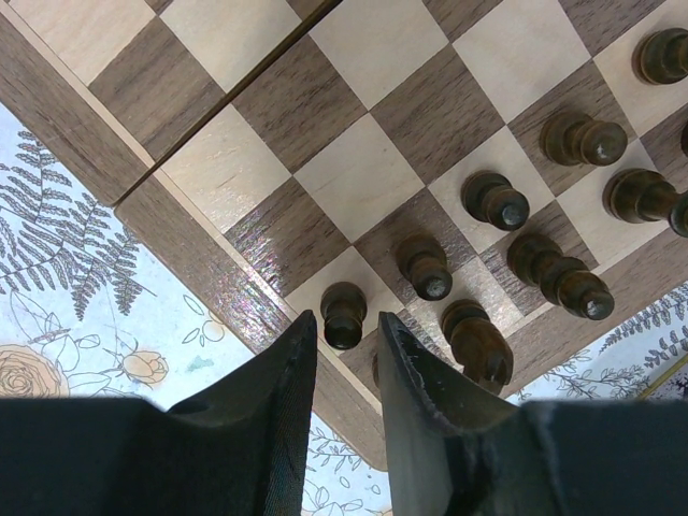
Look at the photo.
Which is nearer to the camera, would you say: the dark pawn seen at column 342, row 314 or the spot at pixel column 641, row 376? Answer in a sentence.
Looking at the dark pawn seen at column 342, row 314 and the spot at pixel column 641, row 376, the camera sits closer to the dark pawn seen at column 342, row 314.

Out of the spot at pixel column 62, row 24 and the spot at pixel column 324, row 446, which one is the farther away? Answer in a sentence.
Of the pair the spot at pixel column 62, row 24 and the spot at pixel column 324, row 446, the one farther out is the spot at pixel column 324, row 446.

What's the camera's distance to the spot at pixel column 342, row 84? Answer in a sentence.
The depth of the spot at pixel column 342, row 84 is 140 millimeters.

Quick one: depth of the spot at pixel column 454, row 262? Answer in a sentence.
The image puts the spot at pixel column 454, row 262 at a depth of 157 millimeters.

